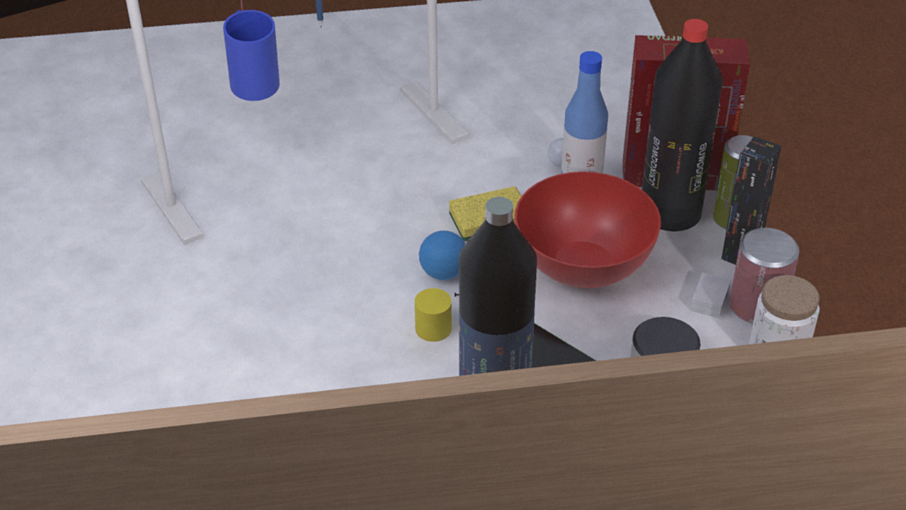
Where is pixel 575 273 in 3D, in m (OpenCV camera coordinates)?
(0.158, 0.024, 1.746)

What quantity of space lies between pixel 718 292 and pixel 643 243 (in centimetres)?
12.2

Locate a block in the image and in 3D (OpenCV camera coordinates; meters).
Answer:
[710, 295], at (0.337, 0.053, 1.781)

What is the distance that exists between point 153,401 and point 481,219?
51.5cm

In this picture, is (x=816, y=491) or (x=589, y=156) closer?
(x=816, y=491)

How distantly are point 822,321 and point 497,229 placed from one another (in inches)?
68.70

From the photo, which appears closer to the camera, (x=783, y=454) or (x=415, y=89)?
(x=783, y=454)

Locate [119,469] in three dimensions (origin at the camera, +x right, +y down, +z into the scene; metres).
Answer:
(-0.270, 0.173, 1.099)

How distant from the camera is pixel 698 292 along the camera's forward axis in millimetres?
1785

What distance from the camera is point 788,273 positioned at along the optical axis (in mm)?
1713

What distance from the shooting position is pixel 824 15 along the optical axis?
3940 millimetres

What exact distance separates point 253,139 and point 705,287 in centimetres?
72.4

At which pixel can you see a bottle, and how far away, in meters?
[682, 129], 1.786 meters

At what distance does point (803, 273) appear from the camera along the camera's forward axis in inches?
123.73

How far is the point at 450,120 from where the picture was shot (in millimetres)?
2077

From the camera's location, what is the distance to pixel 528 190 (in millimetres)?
1846

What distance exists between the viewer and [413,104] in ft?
6.97

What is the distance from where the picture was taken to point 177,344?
175.0 cm
